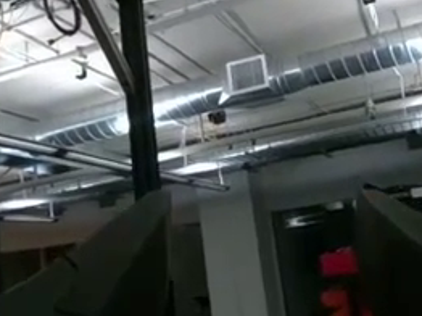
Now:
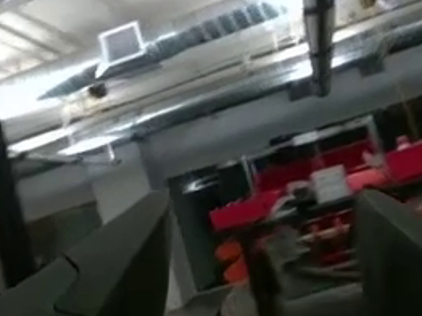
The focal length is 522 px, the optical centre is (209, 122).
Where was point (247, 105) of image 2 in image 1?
[364, 149]
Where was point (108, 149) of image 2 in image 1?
[218, 174]
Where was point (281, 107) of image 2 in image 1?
[399, 154]
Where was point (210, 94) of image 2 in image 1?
[327, 133]
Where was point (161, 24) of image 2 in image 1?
[288, 59]
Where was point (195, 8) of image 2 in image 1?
[324, 47]
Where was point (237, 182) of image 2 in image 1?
[346, 227]
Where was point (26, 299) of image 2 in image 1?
on the gripper
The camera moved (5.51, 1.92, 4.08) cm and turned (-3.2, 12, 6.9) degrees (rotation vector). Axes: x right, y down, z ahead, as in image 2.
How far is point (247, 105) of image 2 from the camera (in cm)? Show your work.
In image 1: (364, 149)
Lens distortion: small
Without the rotation = (364, 149) rotated by (3.2, -12, -6.9) degrees = (251, 108)
Disparity in x = 251 - 247 = 4 px, too small to triangulate
Depth by eye: about 547.3 cm
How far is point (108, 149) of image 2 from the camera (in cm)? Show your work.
In image 1: (218, 174)
Lens distortion: small
Without the rotation = (218, 174) rotated by (3.2, -12, -6.9) degrees = (112, 150)
Disparity in x = 112 - 108 = 4 px, too small to triangulate
Depth by eye: about 561.9 cm
